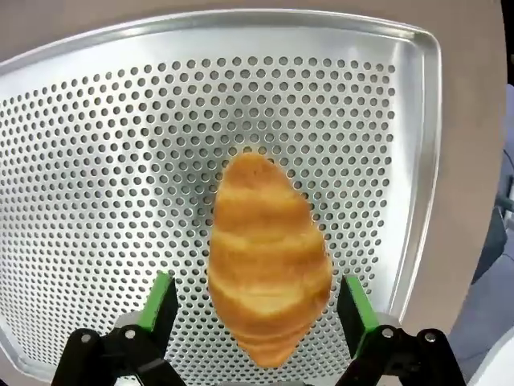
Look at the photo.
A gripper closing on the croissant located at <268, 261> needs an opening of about 0.067 m.
